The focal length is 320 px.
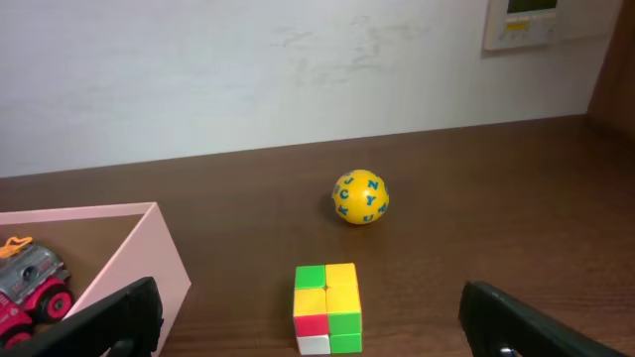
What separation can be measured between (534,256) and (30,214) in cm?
48.4

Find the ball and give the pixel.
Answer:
(361, 198)

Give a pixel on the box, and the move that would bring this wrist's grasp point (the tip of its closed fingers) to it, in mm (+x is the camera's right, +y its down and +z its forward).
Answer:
(135, 247), offset (-138, 19, 151)

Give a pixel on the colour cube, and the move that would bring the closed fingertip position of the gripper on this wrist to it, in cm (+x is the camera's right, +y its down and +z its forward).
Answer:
(327,292), offset (1.0, 5.3, 15.0)

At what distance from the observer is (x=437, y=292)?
11.66 inches

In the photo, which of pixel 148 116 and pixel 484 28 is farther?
pixel 148 116

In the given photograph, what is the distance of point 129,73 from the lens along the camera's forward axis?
1.805 ft

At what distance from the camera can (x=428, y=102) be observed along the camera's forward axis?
1.977ft

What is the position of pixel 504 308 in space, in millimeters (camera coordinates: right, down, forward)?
(45, 31, 75)

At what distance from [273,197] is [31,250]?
26.9 centimetres

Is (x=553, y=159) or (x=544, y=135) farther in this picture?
(x=544, y=135)

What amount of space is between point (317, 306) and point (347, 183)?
0.527 feet

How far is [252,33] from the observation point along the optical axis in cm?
52.9

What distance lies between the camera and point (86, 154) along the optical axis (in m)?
0.62

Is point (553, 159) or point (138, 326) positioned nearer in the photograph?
point (138, 326)

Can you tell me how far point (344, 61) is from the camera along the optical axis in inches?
22.00

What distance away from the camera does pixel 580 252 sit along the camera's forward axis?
32.2 centimetres

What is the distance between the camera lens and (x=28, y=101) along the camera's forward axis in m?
0.56

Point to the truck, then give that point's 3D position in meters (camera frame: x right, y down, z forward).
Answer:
(30, 283), at (-0.252, 0.094, 0.283)

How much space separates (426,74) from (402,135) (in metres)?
0.12

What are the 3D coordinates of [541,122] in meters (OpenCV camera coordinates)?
(0.439, -0.106, 0.619)
